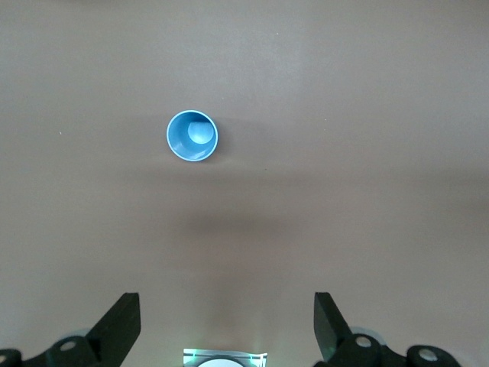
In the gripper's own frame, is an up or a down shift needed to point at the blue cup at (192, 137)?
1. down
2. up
2.

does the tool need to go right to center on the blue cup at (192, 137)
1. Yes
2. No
2.

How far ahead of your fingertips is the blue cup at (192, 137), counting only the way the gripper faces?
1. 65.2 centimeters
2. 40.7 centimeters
2.

